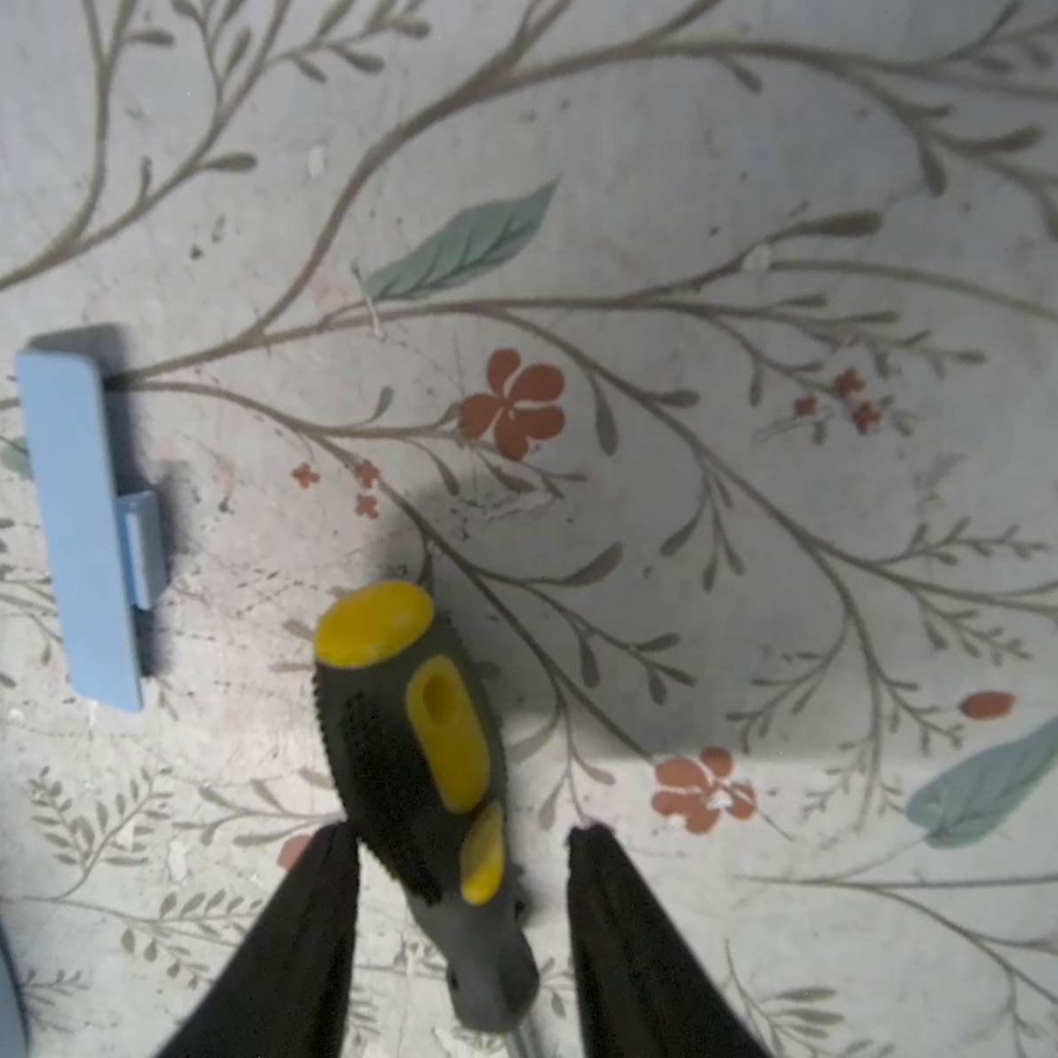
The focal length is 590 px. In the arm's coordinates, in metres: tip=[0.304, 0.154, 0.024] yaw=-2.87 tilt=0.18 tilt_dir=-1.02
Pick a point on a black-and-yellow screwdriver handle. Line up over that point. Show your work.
Black-and-yellow screwdriver handle: at (410, 729)
Spot straight below the gripper: (473, 856)
Error right in the image ≈ -0.009 m
Error up in the image ≈ 0.022 m
Image right, in the arm's axes = (cos(yaw), sin(yaw)) = (cos(-2.87), sin(-2.87)) = (-0.963, -0.268)
Image up, in the arm's axes = (-sin(yaw), cos(yaw)) = (0.268, -0.963)
Move = error right × image right + error up × image up = -0.009 × (-0.963, -0.268) + 0.022 × (0.268, -0.963) = (0.015, -0.019) m
Target = tip + move = (0.304, 0.154) + (0.015, -0.019) = (0.319, 0.135) m
Length of the move = √(0.015² + (-0.019)²) = 0.024 m
Lined up before the move (within 0.02 m)? 0.024 ≥ 0.02, so no
